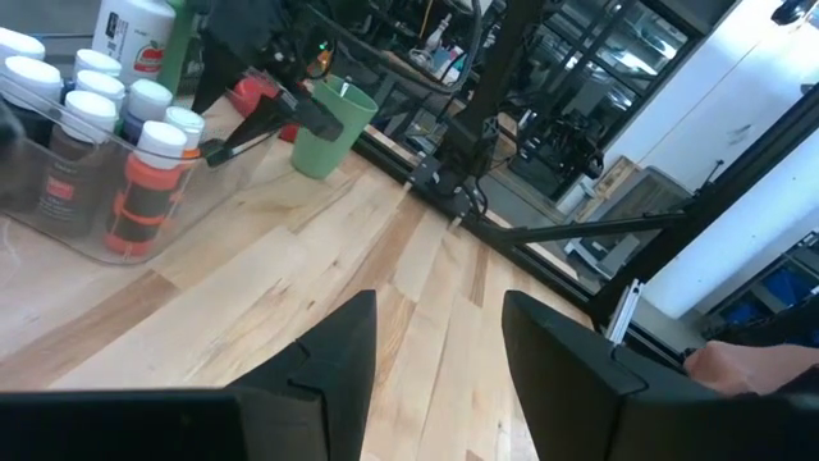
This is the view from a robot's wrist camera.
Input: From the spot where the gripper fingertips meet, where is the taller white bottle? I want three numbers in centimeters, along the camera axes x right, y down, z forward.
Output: (-23.0, -18.9, 21.6)
